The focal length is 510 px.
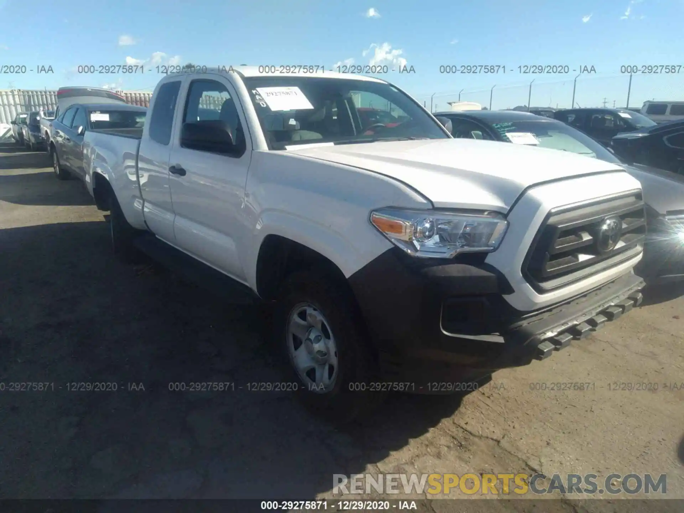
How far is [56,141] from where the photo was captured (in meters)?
11.4

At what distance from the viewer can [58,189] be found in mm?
10836

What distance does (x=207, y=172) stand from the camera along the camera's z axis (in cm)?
366

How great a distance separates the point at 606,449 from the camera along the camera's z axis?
111 inches

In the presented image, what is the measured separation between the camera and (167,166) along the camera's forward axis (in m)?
4.23

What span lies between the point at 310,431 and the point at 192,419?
739 millimetres

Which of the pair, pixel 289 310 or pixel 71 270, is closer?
pixel 289 310

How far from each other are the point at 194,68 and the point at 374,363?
2951 mm

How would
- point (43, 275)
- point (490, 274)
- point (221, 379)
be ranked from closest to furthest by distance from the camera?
point (490, 274) → point (221, 379) → point (43, 275)

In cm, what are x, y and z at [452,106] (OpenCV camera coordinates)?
(407, -553, 1864)

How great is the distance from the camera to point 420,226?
2281mm

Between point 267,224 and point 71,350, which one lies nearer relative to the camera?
point 267,224

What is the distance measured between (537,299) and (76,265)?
5.31m

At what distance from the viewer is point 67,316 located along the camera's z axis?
14.8 ft

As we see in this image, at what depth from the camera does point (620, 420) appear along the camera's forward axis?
10.1 ft

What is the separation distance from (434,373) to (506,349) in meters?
0.37

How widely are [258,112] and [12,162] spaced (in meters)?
16.4

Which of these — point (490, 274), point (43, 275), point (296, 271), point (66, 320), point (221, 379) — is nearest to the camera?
point (490, 274)

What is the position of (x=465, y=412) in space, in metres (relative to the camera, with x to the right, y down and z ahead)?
(0.77, 0.98, 3.17)

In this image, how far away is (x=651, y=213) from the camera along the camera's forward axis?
14.3 feet

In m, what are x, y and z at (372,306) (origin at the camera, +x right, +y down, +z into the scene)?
(0.14, 0.24, 2.39)

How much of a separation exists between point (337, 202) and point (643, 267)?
3130mm

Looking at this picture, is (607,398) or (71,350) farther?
(71,350)
